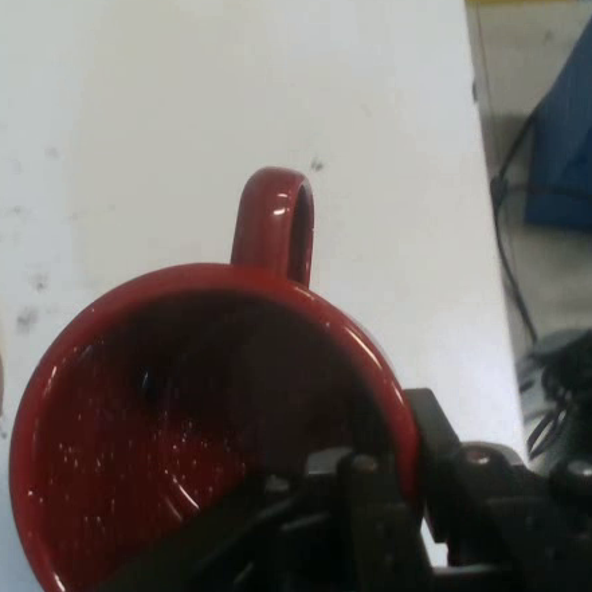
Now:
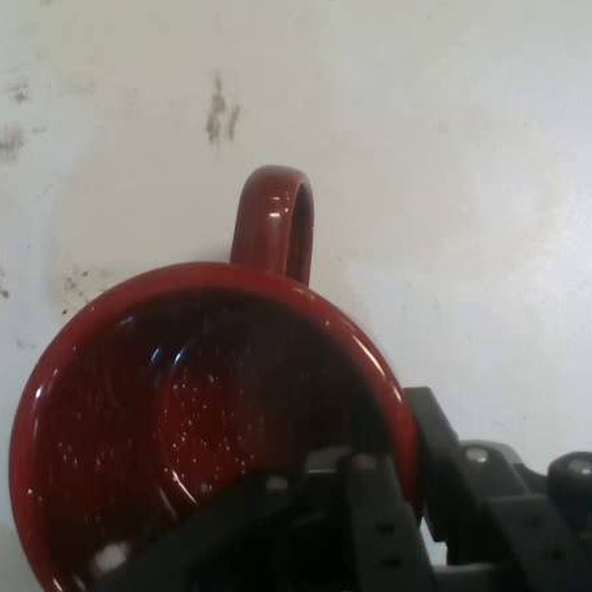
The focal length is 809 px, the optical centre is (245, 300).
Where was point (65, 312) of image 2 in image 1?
hidden
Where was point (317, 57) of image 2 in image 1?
hidden
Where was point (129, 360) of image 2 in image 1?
moved
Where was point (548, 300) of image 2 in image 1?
hidden
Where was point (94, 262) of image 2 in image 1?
hidden
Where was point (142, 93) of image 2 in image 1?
hidden
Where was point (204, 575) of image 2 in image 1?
on the gripper
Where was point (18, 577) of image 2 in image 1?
out of view
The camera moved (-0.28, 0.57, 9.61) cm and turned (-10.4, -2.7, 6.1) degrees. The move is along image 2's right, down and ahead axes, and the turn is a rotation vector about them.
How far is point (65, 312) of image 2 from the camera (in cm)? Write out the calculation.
Same point in image 1: hidden, so can't triangulate
Depth by eye: about 30.1 cm
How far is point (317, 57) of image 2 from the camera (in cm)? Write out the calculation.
Same point in image 1: hidden, so can't triangulate
Depth by eye: about 30.3 cm
